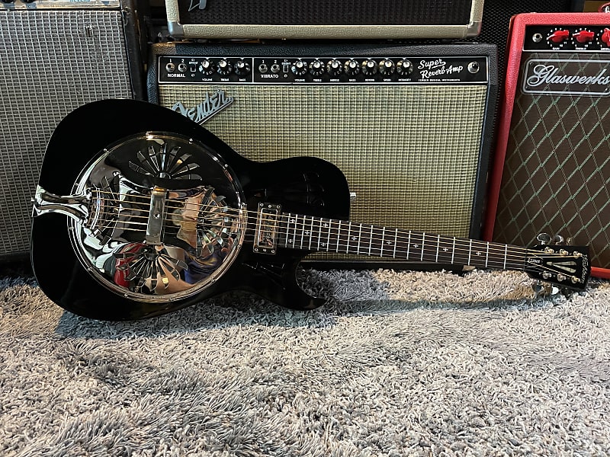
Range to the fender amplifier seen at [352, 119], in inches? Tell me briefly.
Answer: The fender amplifier seen at [352, 119] sits about 45.0 in away.
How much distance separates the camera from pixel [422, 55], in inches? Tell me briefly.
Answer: 43.7 in, roughly.
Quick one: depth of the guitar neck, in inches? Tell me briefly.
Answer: Roughly 42.2 in from the viewpoint.
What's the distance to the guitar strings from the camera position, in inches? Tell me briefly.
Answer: Around 42.3 in.
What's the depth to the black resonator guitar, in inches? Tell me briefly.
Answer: The depth is 40.3 in.
